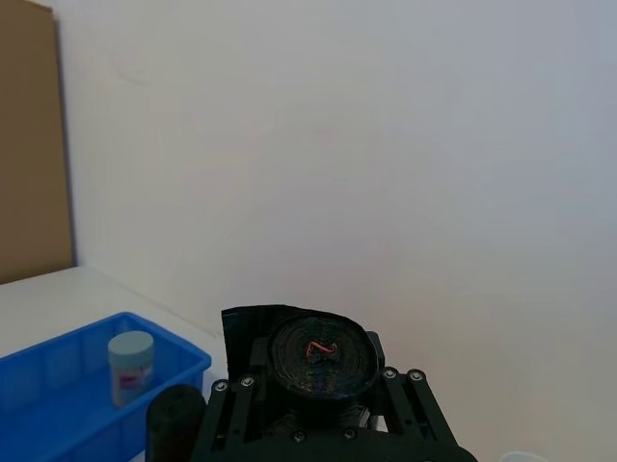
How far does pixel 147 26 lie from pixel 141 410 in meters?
0.53

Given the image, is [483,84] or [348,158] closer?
[483,84]

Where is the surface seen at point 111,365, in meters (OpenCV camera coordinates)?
(-0.228, 0.156, 0.438)

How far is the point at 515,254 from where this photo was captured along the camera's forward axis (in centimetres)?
35.8

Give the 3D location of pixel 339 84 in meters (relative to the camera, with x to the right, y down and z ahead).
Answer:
(0.037, -0.166, 0.426)

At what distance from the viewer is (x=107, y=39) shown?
24.56 inches

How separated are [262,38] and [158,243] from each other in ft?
1.27

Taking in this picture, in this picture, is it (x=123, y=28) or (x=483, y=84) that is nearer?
(x=483, y=84)

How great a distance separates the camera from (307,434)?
0.11m

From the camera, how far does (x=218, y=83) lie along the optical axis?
1.701 feet

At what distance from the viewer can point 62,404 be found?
0.45m

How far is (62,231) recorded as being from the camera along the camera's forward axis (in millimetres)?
788

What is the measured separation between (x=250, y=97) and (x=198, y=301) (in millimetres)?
343

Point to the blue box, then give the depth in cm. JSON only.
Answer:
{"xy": [59, 385], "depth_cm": 46.7}

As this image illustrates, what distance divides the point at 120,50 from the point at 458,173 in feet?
1.85

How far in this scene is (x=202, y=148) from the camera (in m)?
0.56

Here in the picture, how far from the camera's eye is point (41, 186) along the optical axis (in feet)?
2.41

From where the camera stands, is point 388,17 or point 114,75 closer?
point 388,17
